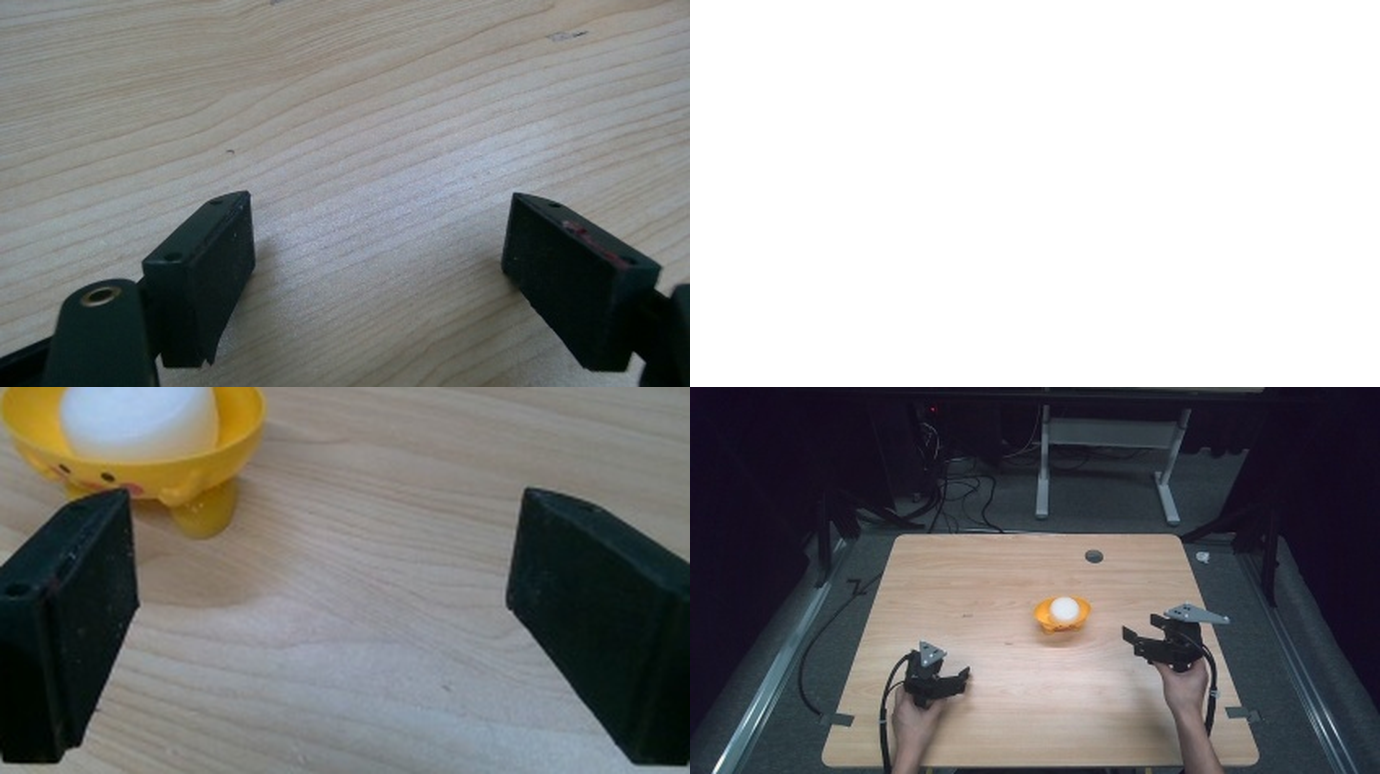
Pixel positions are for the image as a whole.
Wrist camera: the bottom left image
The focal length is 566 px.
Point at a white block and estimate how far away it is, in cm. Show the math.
Location: (141, 403)
Edges: (62, 414), (213, 397)
Span in pixels = √((213 − 62)² + (414 − 397)²) = 152 px
Actual span ≈ 6.3 cm
Depth = focal length × actual span ÷ span in pixels = 566 × 6.3 ÷ 152 = 23.5 cm
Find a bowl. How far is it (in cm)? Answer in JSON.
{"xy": [157, 458], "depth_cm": 22.3}
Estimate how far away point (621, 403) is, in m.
0.28
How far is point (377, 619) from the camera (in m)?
0.22
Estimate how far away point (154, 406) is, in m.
0.23
